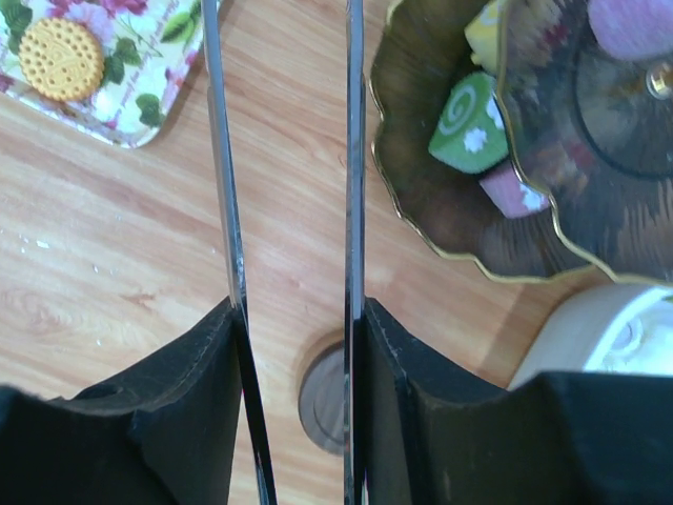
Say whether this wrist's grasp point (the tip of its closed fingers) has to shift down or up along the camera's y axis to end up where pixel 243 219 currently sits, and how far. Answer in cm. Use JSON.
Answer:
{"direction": "up", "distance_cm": 4.1}

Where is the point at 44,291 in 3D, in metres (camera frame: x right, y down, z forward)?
(-0.203, 0.028, 0.297)

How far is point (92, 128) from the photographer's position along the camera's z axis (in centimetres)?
27.2

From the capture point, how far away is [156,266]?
311 millimetres

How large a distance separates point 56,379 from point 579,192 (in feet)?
1.14

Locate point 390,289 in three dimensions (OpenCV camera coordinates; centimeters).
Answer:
(4.1, 2.9, 35.5)

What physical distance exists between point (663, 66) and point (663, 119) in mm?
24

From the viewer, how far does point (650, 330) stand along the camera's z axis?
0.31 metres

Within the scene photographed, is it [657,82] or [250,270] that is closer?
[657,82]

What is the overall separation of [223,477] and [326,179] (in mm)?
247

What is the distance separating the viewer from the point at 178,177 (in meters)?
0.30

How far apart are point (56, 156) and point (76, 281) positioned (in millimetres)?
86

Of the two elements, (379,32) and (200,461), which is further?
(379,32)

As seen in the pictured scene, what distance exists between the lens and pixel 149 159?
0.976ft

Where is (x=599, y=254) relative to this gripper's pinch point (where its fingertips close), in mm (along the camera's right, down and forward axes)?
(138, -16, 67)

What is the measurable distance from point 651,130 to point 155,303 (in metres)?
0.31

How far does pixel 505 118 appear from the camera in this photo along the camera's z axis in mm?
197

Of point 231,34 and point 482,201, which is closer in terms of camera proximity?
point 231,34

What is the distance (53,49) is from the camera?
0.851 ft

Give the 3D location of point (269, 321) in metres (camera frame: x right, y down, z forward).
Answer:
(-0.051, 0.052, 0.337)

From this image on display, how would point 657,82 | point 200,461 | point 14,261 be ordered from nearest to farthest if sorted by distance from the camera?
point 200,461 < point 657,82 < point 14,261

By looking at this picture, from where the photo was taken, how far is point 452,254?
317mm

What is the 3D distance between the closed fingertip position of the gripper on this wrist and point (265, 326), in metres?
0.20

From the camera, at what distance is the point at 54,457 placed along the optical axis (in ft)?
0.13

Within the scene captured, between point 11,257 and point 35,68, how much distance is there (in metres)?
0.12

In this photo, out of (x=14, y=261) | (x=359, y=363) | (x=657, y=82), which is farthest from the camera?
(x=14, y=261)

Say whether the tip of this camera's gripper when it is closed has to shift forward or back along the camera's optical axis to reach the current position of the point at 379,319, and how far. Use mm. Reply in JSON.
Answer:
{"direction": "back", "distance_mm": 31}
